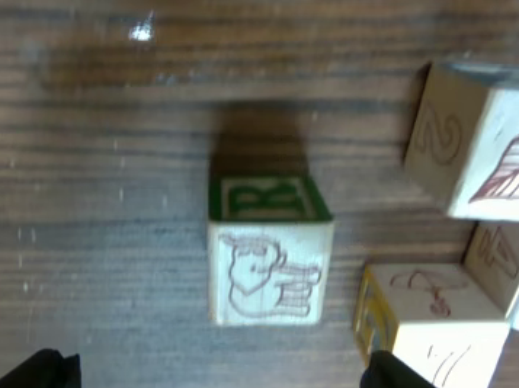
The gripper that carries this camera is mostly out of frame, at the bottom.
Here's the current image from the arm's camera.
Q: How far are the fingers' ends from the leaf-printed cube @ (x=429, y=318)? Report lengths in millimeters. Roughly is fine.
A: About 69 millimeters.
